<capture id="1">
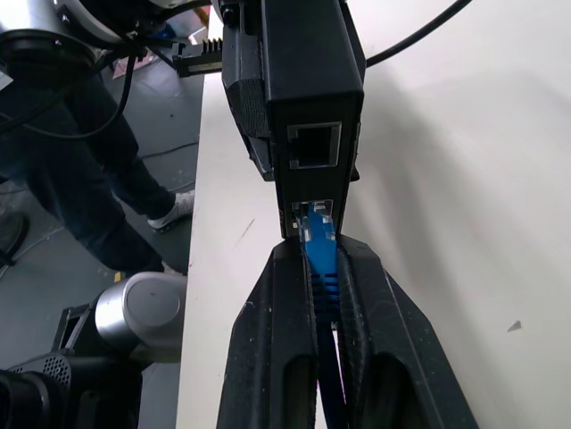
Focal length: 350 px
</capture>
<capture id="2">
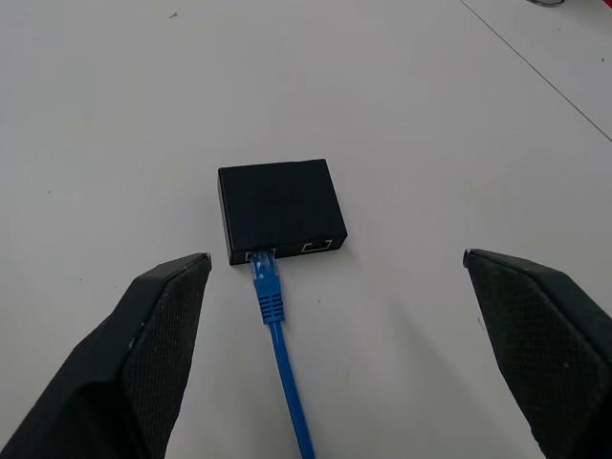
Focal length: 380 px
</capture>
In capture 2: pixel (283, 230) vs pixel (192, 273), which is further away Pixel (283, 230).
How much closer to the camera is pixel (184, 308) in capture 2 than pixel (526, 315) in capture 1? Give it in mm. 74 mm.
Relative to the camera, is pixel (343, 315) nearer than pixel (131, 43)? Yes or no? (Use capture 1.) Yes.
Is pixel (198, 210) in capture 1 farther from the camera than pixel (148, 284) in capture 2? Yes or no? Yes.
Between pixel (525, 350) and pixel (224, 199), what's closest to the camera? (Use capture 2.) Pixel (525, 350).
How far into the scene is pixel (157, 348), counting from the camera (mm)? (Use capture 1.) 382 mm.
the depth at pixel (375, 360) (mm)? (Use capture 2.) 165 mm.
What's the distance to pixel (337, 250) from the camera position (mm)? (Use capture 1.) 83 mm.
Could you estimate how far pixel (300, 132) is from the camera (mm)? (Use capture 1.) 77 mm.
